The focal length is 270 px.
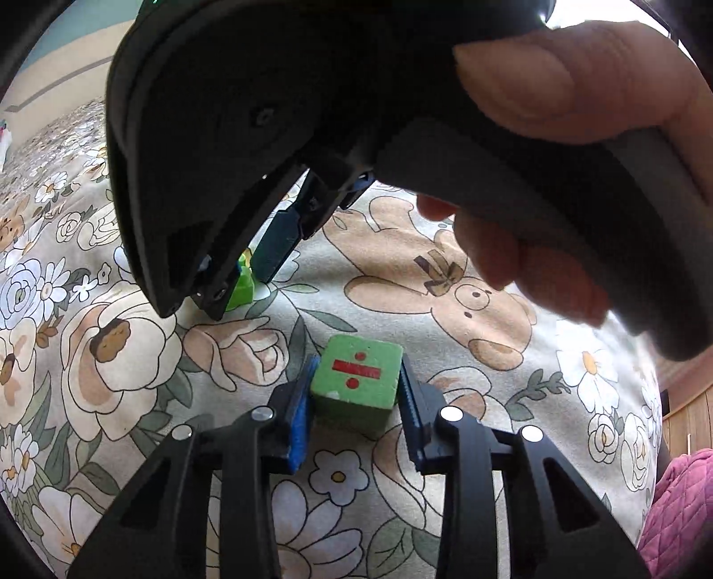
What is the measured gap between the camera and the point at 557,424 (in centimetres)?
10.6

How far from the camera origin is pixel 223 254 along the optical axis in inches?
3.41

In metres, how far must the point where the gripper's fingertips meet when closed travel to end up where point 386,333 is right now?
0.022

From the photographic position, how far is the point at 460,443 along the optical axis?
0.209ft

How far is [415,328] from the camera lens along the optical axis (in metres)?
0.140

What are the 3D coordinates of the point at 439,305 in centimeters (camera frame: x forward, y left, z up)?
(15.5, -4.7, -0.6)

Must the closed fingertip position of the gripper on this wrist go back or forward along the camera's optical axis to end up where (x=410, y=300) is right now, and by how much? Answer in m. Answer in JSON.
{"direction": "forward", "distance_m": 0.024}

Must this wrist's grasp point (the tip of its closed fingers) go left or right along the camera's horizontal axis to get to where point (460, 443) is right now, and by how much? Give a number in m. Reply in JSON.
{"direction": "right", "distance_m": 0.028}

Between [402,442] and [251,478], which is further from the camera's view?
[402,442]

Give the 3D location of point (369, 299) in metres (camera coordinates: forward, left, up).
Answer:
(0.150, -0.005, -0.002)

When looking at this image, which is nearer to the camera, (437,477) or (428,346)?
(437,477)

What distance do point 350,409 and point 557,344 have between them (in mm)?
143

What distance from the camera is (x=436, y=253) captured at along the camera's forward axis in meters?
0.185

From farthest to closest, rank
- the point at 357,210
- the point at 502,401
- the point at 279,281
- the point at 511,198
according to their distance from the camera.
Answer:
the point at 357,210, the point at 279,281, the point at 502,401, the point at 511,198

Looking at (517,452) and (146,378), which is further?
(146,378)

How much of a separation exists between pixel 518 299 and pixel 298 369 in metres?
0.151

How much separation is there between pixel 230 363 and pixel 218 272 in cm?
4.5

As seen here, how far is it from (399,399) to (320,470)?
0.137 feet

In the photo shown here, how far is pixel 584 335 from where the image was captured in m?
0.158

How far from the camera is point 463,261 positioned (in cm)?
18.5

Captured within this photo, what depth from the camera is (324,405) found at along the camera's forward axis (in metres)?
0.093

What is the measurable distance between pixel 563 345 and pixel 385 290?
0.129 metres

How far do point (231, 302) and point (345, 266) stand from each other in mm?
70

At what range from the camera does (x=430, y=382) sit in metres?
0.120

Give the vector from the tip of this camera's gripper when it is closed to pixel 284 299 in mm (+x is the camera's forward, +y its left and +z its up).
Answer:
(11, 40, 33)

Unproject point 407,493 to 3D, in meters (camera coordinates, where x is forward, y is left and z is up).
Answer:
(0.086, -0.019, -0.078)

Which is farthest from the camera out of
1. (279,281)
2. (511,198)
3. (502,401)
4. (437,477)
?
(279,281)
